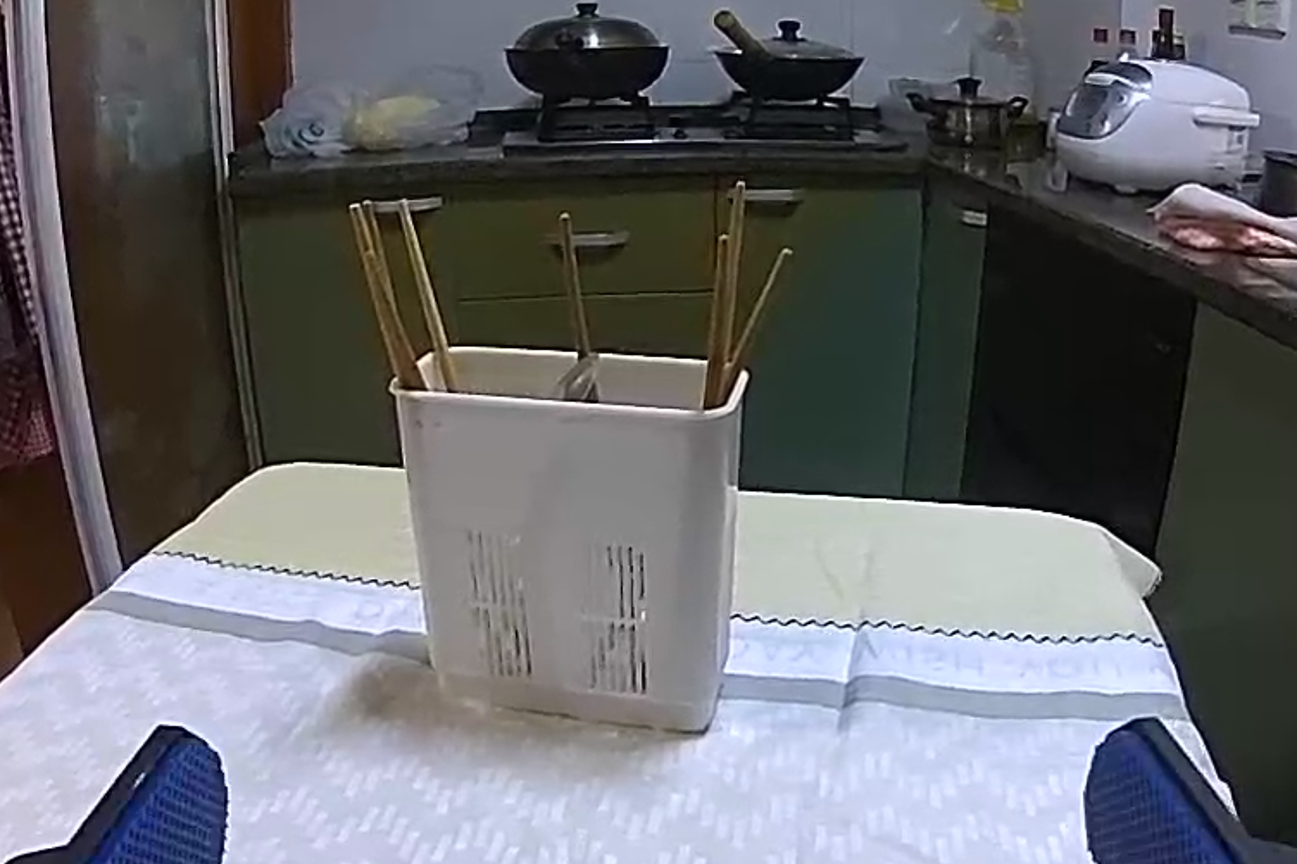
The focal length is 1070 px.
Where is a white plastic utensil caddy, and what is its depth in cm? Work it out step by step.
Pixel: (570, 528)
Endpoints: (412, 524), (732, 548)
Span in pixels = sqrt((732 - 412)**2 + (548 - 524)**2) = 321 px
Real span ~ 13.8 cm
Depth = focal length * real span / span in pixels = 1070 * 13.8 / 321 = 46.0 cm
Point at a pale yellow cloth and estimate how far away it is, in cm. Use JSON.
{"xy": [839, 559], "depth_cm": 62.3}
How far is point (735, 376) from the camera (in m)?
0.443
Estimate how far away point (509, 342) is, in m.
1.951
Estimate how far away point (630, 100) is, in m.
2.080
